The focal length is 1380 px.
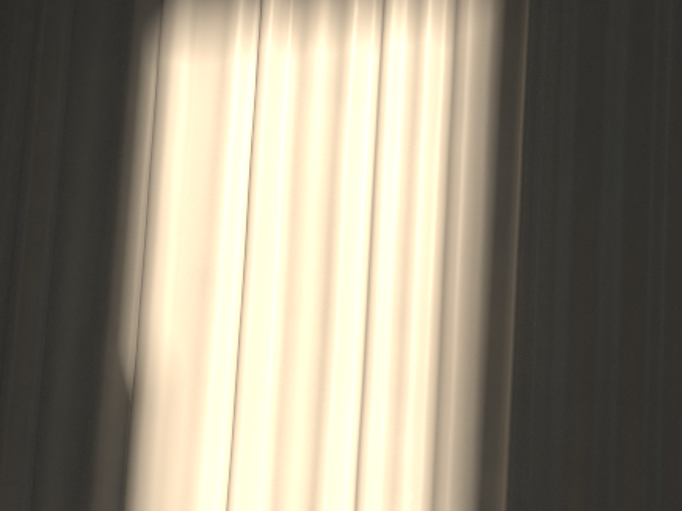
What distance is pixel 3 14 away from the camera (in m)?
7.85

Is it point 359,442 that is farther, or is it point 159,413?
point 159,413

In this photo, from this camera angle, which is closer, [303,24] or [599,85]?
[599,85]

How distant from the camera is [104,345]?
7.06 metres

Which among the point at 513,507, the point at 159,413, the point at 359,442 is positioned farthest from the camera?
the point at 159,413

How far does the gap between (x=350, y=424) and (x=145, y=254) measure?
4.65ft

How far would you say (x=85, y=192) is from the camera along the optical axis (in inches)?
290

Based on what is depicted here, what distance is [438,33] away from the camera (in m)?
6.85

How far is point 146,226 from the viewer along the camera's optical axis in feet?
23.4

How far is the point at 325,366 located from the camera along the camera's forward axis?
659 cm

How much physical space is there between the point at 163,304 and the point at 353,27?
1660mm

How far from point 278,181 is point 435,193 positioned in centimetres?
83

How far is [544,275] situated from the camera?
249 inches

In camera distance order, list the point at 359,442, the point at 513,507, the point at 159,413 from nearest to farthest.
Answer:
the point at 513,507
the point at 359,442
the point at 159,413

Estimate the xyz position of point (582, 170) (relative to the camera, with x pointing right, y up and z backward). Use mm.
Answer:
(1103, 382, -6390)

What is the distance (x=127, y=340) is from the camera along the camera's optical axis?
280 inches

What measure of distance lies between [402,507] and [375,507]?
134 millimetres

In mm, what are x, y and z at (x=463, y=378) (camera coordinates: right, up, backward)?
(563, -565, -6317)

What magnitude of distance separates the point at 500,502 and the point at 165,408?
5.94ft

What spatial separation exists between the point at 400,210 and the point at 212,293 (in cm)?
104

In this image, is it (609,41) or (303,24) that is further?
(303,24)

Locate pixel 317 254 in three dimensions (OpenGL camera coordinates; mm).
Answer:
(-114, -2, -6792)

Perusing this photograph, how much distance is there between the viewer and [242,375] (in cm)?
668
